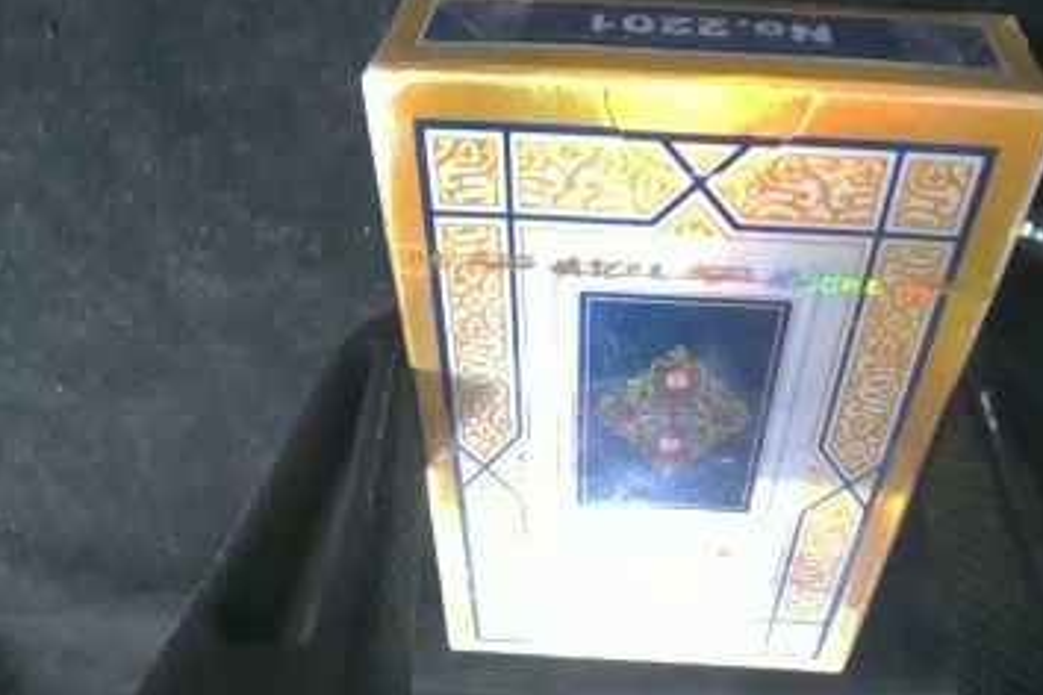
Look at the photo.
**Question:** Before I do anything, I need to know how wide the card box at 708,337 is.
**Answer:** Looks like 66 mm.

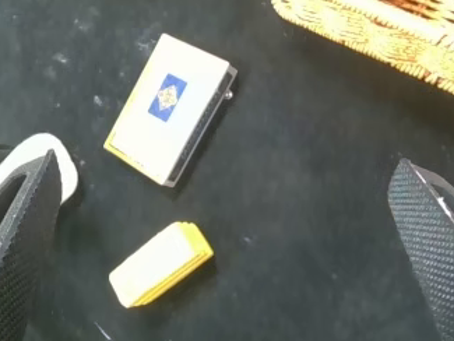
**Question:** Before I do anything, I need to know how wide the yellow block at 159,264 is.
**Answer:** Looks like 34 mm.

